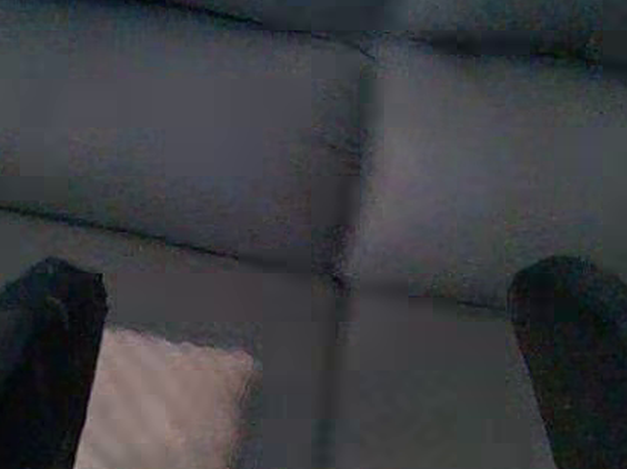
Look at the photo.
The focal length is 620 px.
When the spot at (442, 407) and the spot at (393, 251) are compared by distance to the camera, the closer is the spot at (442, 407).
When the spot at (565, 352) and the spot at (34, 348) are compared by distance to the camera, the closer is the spot at (34, 348).
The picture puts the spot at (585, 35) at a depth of 622 millimeters.
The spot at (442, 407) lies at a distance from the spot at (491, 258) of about 185 millimeters.
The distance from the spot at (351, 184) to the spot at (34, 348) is 596 millimeters.
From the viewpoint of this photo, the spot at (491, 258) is 632 millimeters away.
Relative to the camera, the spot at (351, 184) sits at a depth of 657 millimeters.
